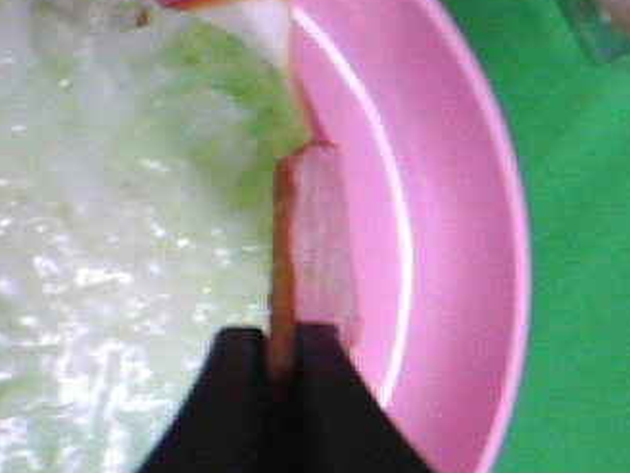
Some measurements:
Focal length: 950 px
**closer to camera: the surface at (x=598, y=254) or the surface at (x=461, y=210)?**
the surface at (x=461, y=210)

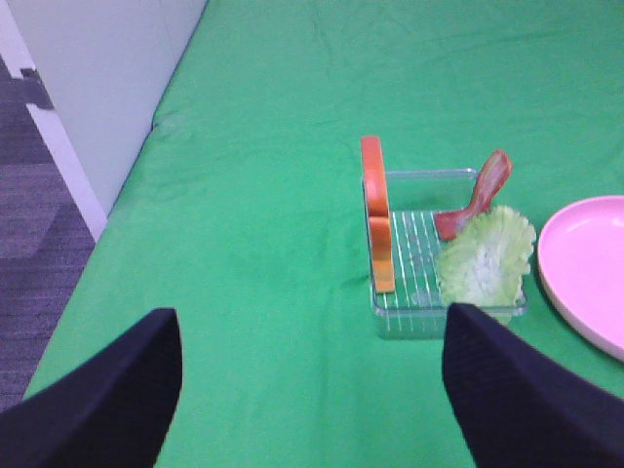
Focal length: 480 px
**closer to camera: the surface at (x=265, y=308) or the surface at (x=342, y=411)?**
the surface at (x=342, y=411)

